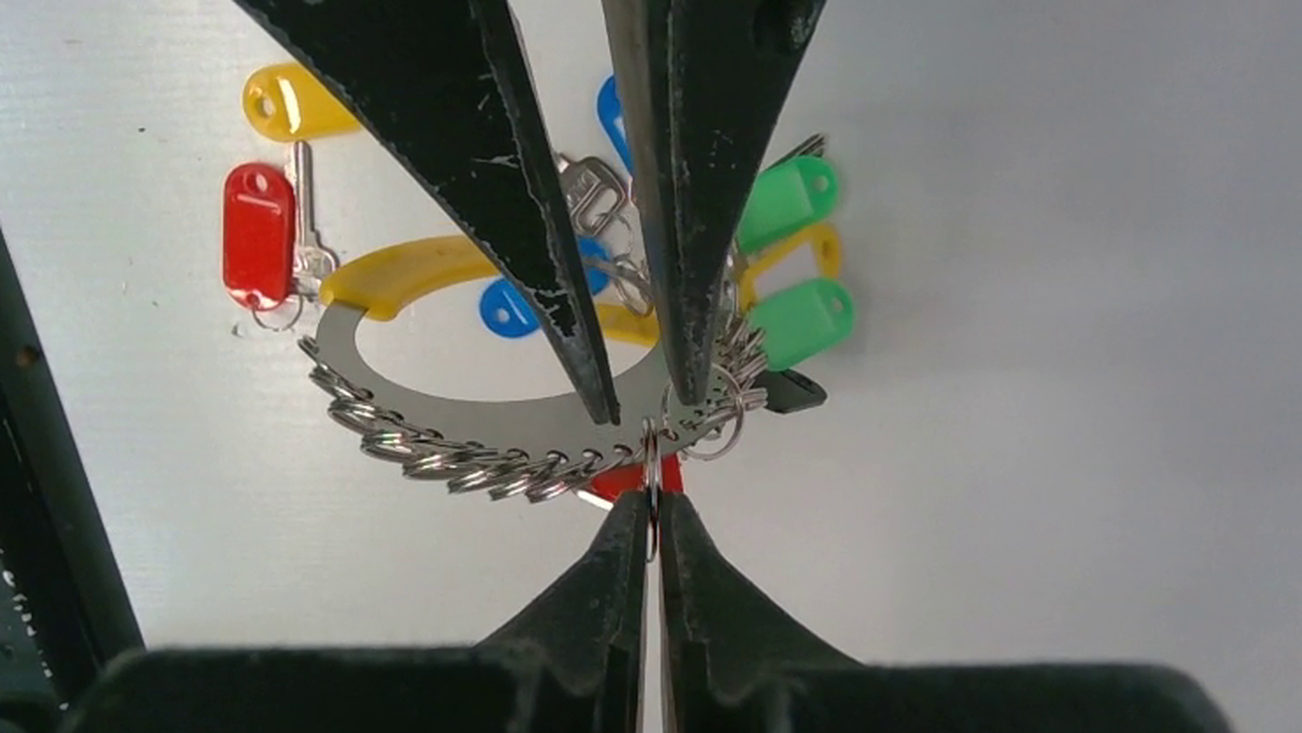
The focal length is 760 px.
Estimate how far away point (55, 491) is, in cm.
30.5
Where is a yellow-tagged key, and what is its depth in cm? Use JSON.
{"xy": [296, 113], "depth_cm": 23.5}
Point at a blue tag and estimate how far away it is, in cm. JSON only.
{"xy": [508, 317], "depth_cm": 26.5}
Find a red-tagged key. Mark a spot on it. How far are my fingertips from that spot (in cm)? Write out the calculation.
Where the fingertips would meet: pixel (652, 509), depth: about 14.9 cm
Red-tagged key: pixel (259, 192), depth: about 24.5 cm
Ahead = object depth - fingertip depth = 24.5 - 14.9 = 9.6 cm
Right of the fingertips: about -13.0 cm
Down from the fingertips: about -9.2 cm
Straight-line distance = sqrt(ahead^2 + right^2 + down^2) = sqrt(9.6^2 + (-13.0)^2 + (-9.2)^2) = 18.6 cm
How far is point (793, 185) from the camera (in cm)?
24.5
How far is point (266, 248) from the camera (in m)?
0.25
